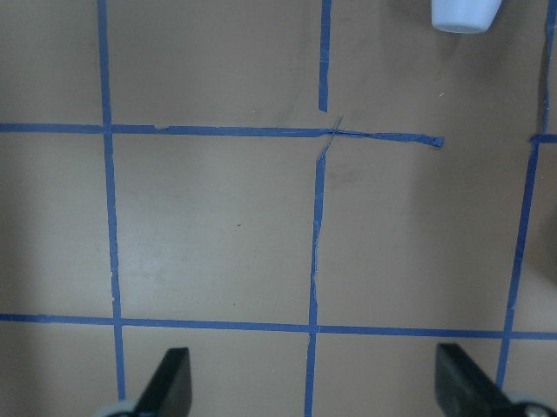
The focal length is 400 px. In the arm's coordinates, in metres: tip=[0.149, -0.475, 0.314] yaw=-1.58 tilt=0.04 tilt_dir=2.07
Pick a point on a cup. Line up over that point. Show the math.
Cup: at (466, 12)
Going straight down, the gripper lands at: (299, 221)
Error right in the image ≈ 0.157 m
Error up in the image ≈ 0.208 m
Image right, in the arm's axes = (cos(yaw), sin(yaw)) = (cos(-1.58), sin(-1.58)) = (-0.009, -1.000)
Image up, in the arm's axes = (-sin(yaw), cos(yaw)) = (1.000, -0.009)
Move = error right × image right + error up × image up = 0.157 × (-0.009, -1.000) + 0.208 × (1.000, -0.009) = (0.207, -0.159) m
New position = tip + move = (0.149, -0.475) + (0.207, -0.159) = (0.356, -0.634) m
Length of the move = √(0.207² + (-0.159)²) = 0.261 m
Lined up already (within 0.02 m)? 0.261 ≥ 0.02, so no
